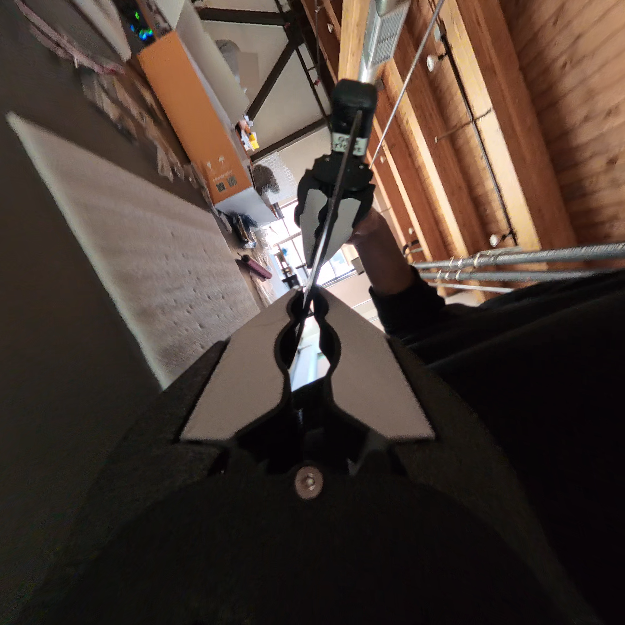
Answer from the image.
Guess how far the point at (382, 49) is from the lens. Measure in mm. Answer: 2988 mm
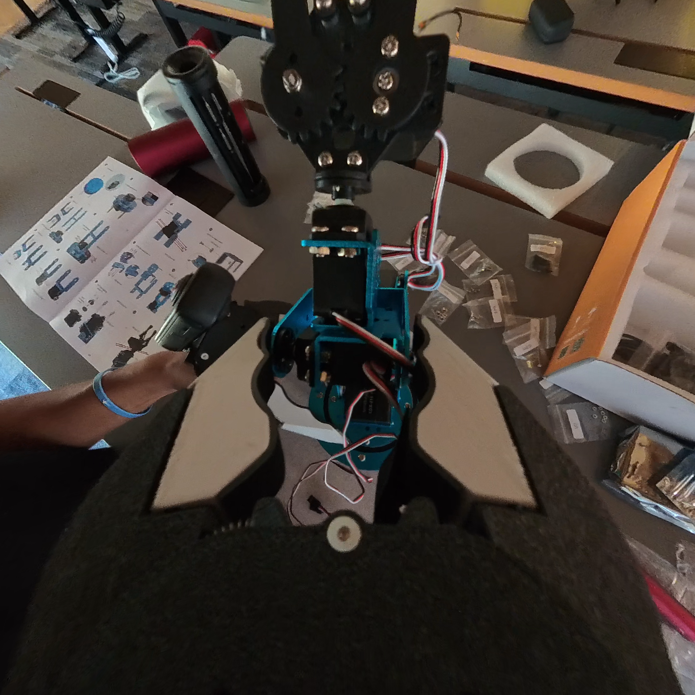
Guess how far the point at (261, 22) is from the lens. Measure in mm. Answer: 1253 mm
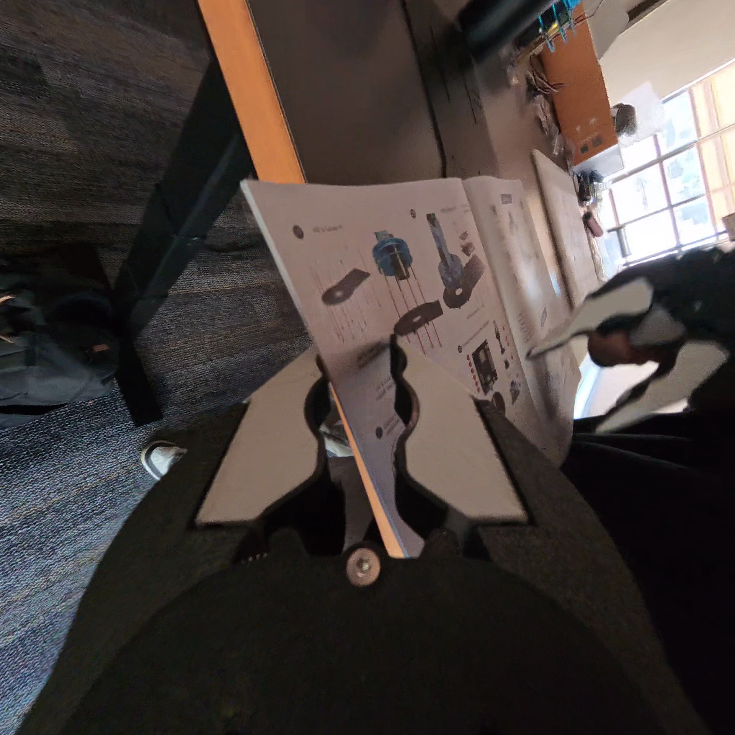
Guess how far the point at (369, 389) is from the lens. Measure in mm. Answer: 138 mm
